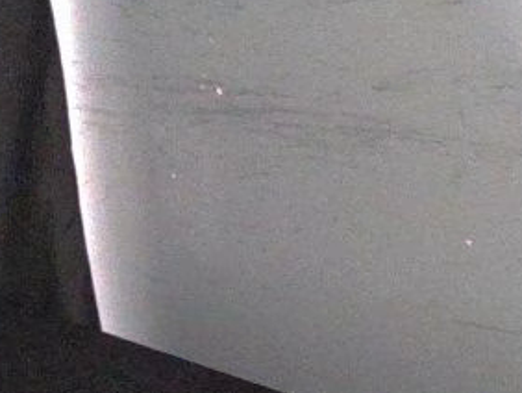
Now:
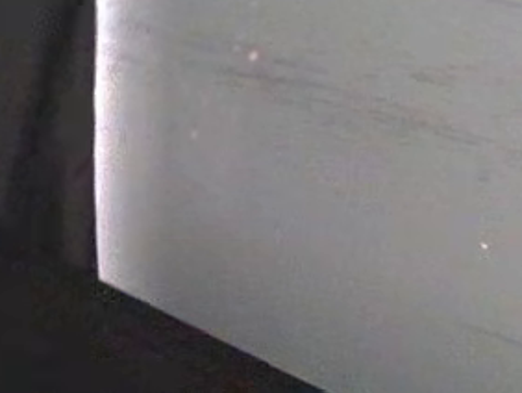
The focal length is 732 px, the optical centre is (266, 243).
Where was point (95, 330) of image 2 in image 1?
[92, 378]
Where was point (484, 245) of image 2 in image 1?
[468, 241]
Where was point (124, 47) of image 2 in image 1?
[95, 101]
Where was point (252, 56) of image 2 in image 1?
[218, 92]
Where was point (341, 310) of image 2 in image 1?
[341, 327]
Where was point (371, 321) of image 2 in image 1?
[371, 333]
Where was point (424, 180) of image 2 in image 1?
[401, 186]
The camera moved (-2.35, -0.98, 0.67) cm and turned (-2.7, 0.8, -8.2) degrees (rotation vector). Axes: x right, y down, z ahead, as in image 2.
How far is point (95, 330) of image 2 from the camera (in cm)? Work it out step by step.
Same point in image 1: (92, 378)
Lens distortion: small
Without the rotation = (92, 378) rotated by (2.7, -0.8, 8.2) degrees = (67, 316)
Parallax in x = 67 - 95 = -28 px
Pixels from centre = 67 - 266 = -199 px
Depth = (focal length * move right - pixels from centre * move ahead) / parallax = (732 * (-2.35) - (-199) * 0.67) / (-28) = (-1720.2 - (-133.33)) / (-28) = -1586.87 / (-28) = 56.7 cm
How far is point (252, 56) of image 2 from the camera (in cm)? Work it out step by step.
Same point in image 1: (218, 92)
Lens distortion: small
Without the rotation = (218, 92) rotated by (2.7, -0.8, 8.2) degrees = (232, 50)
Parallax in x = 232 - 252 = -20 px
Pixels from centre = 232 - 266 = -34 px
Depth = (focal length * move right - pixels from centre * move ahead) / parallax = (732 * (-2.35) - (-34) * 0.67) / (-20) = (-1720.2 - (-22.78)) / (-20) = -1697.42 / (-20) = 84.9 cm
